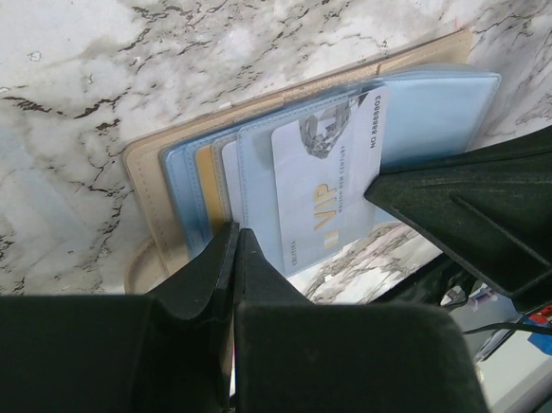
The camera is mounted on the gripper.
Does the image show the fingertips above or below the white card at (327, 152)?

below

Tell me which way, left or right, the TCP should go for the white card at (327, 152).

right

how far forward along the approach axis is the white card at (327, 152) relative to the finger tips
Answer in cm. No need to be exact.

3

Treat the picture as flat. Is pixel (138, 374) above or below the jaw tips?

below

